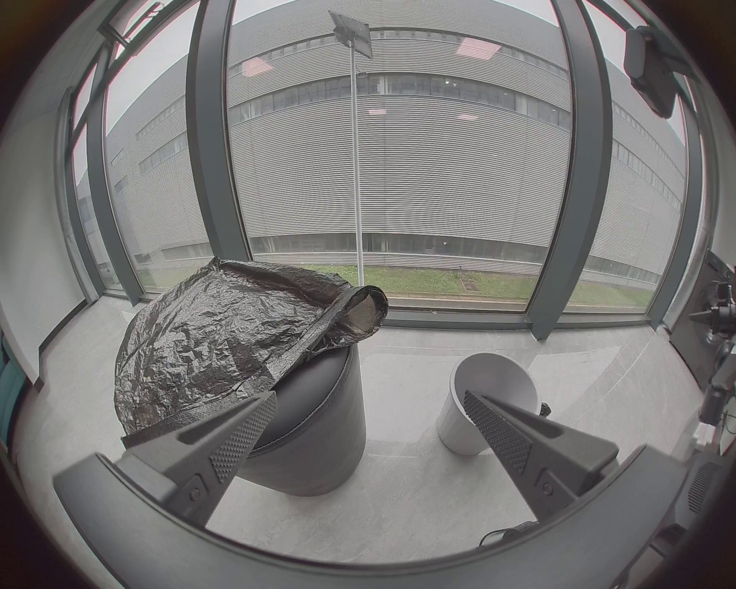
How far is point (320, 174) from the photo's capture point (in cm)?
67.2

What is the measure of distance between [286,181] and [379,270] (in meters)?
0.538

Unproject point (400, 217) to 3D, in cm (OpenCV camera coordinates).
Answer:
(12.6, -29.9, 73.3)

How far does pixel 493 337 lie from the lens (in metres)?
0.819

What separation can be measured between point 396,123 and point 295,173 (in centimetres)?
41.9

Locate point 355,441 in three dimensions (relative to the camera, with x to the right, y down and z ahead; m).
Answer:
(-0.023, 0.264, 0.310)

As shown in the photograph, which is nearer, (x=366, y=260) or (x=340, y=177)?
(x=340, y=177)

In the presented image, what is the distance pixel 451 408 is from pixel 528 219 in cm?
78.4

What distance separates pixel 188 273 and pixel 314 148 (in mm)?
1089

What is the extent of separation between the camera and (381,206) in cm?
71.8

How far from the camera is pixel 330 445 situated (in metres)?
0.221

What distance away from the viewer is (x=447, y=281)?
0.851 m

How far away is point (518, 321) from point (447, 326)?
37.6 centimetres

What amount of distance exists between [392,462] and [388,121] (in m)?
1.058

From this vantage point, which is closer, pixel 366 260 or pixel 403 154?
pixel 403 154

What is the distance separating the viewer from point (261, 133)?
59.0 cm

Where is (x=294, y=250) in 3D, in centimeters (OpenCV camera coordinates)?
(-33.0, -20.1, 85.5)

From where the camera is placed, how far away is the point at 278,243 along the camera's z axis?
0.844 meters

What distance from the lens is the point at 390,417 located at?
559mm

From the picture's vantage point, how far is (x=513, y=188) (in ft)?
1.968

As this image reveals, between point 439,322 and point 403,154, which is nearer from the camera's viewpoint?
point 403,154
